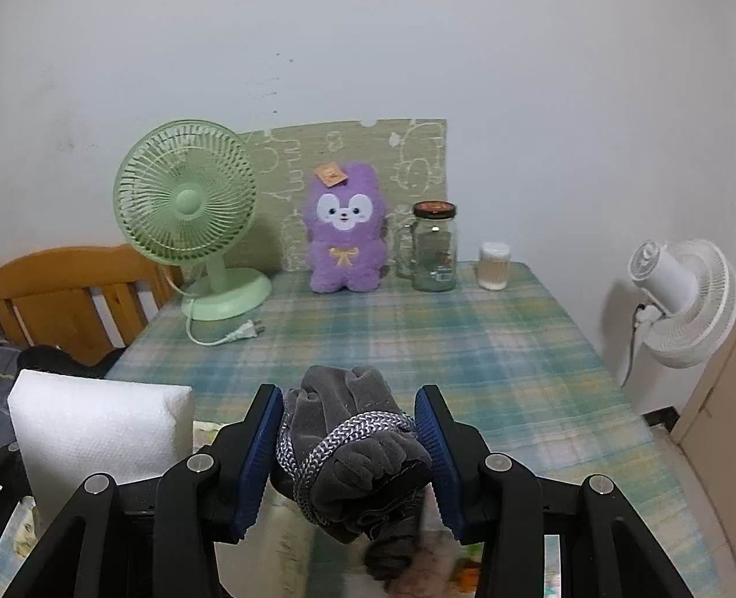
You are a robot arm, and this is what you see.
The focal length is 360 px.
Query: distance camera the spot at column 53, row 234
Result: 62.6cm
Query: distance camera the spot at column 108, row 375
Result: 42.2cm
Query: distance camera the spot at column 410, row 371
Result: 42.5cm
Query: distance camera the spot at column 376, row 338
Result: 48.7cm
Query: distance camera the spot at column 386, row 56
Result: 51.3cm
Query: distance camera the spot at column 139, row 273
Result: 65.9cm
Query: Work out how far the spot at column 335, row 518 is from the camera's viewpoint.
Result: 8.8cm
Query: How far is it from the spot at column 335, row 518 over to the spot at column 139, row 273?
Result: 75.7cm
